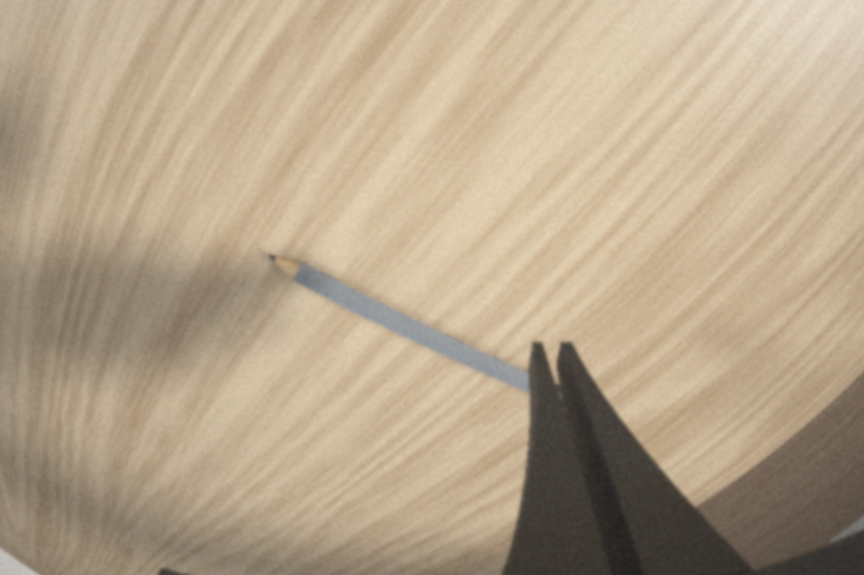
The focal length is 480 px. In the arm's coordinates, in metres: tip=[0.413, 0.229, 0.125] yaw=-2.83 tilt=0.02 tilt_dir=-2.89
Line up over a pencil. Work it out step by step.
Pencil: pixel (402, 323)
Going straight down, the gripper lands at: (511, 220)
Offset right in the image ≈ -0.039 m
Offset up in the image ≈ -0.040 m
Image right, in the arm's axes = (cos(yaw), sin(yaw)) = (cos(-2.83), sin(-2.83)) = (-0.952, -0.307)
Image up, in the arm's axes = (-sin(yaw), cos(yaw)) = (0.307, -0.952)
Move = offset right × image right + offset up × image up = -0.039 × (-0.952, -0.307) + (-0.040) × (0.307, -0.952) = (0.025, 0.050) m
Target = tip + move = (0.413, 0.229) + (0.025, 0.050) = (0.438, 0.279) m
Distance to move = √(0.025² + 0.050²) = 0.056 m
Lined up before the move (within 0.02 m)? 0.056 ≥ 0.02, so no
